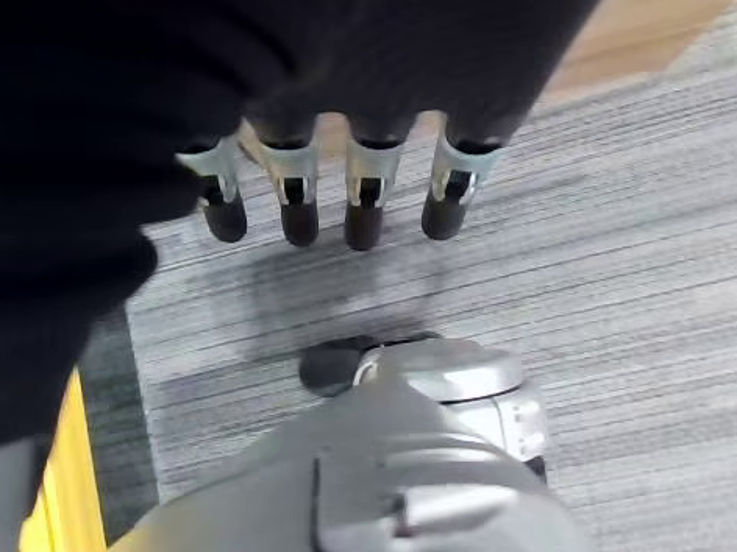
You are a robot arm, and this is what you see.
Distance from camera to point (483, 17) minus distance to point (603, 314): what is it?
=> -19.9 inches
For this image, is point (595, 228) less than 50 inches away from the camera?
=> yes
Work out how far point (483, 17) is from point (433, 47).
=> 0.3 inches
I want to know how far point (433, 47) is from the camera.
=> 3.0 inches
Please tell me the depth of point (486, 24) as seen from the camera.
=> 2.9 inches
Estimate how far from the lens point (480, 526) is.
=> 4.3 inches
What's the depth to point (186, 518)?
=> 5.0 inches
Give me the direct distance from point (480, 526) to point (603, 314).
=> 20.5 inches
